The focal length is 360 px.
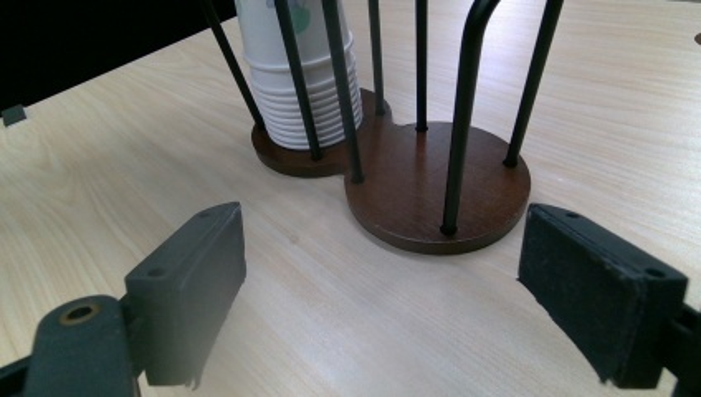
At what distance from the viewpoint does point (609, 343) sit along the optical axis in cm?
6.4

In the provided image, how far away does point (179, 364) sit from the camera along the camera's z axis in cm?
6.7

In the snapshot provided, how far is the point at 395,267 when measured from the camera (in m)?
0.18

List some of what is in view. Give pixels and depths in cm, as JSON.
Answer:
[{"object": "dark wooden holder", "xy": [430, 191], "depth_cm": 20.5}]

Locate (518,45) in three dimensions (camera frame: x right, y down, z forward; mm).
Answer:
(161, -146, 342)

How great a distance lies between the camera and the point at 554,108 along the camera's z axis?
0.863 ft

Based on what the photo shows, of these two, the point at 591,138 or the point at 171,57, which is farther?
the point at 171,57

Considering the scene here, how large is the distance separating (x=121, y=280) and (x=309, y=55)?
168mm

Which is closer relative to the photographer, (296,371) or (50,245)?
(296,371)

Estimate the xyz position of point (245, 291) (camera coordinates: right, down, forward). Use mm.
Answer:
(-54, 49, 187)

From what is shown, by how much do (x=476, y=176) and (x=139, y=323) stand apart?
0.610 feet

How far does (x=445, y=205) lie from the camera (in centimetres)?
16.8

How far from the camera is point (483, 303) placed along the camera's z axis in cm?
16.5

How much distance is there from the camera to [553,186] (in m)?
0.21

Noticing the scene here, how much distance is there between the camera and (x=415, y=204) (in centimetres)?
19.9

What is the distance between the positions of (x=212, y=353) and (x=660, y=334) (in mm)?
164

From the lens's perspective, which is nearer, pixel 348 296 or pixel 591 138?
pixel 348 296

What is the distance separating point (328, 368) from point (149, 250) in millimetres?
134
